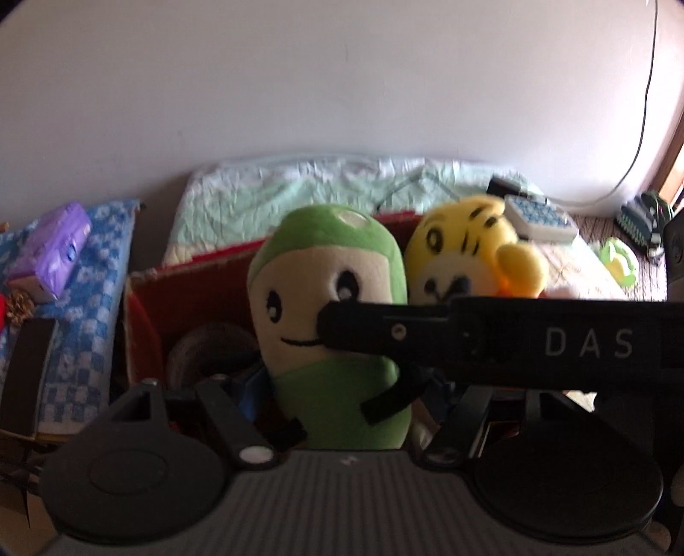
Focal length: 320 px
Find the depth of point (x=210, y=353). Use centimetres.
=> 25.6
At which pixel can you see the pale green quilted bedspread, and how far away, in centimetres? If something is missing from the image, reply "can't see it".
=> (x=299, y=184), 52.0 cm
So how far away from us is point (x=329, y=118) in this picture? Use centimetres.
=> 54.0
